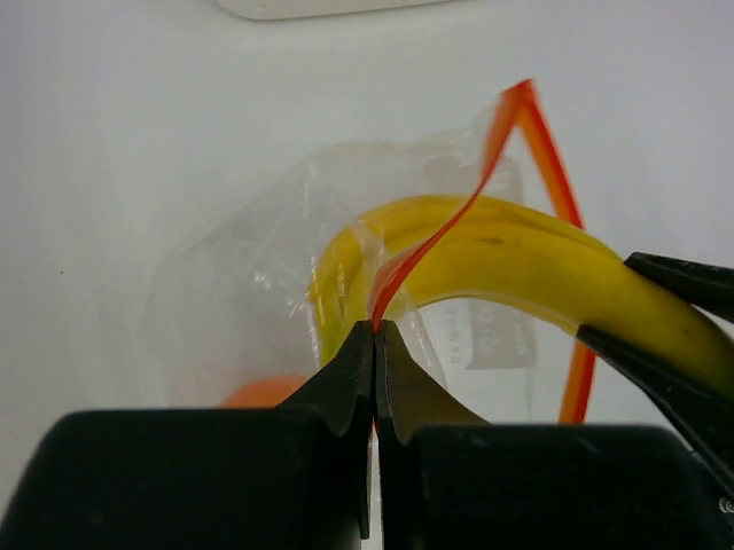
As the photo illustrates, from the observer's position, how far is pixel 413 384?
9.2 centimetres

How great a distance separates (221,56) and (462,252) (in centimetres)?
32.4

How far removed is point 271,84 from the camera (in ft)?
1.262

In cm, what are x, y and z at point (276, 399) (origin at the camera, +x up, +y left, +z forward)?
(-9.2, 7.1, 33.3)

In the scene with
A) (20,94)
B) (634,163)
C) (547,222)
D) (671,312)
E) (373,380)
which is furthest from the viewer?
(634,163)

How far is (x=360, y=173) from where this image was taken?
0.385m

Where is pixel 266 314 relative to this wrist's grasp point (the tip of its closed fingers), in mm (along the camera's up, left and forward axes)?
(-11, 84, 202)

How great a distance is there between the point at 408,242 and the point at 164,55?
321 millimetres

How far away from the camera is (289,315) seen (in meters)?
0.355

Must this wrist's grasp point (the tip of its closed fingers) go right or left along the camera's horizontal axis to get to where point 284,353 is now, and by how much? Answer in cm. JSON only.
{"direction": "left", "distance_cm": 7.0}

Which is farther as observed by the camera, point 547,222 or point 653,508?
point 547,222

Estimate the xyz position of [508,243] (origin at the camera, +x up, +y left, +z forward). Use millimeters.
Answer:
(11, -48, 157)

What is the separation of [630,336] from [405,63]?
1.167 ft

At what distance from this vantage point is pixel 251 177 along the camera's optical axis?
367 millimetres

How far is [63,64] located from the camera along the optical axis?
348 mm

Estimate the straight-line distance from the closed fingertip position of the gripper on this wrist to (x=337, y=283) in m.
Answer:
0.032

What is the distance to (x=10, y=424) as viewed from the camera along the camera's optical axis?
30.0 cm

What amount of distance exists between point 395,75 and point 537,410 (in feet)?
1.081

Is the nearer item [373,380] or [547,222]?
[373,380]

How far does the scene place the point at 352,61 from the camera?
0.406 meters

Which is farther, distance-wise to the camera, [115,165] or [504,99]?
[504,99]

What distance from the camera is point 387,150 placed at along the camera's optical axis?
1.301 feet

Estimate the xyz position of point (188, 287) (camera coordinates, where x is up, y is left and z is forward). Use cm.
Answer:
(-0.9, 14.1, 34.2)

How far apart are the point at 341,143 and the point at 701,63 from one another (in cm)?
44.1

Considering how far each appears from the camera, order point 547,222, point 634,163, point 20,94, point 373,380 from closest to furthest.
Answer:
point 373,380, point 547,222, point 20,94, point 634,163

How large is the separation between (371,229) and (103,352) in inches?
9.97

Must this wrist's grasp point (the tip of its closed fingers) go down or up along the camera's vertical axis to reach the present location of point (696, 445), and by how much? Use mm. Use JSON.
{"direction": "down", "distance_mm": 24}
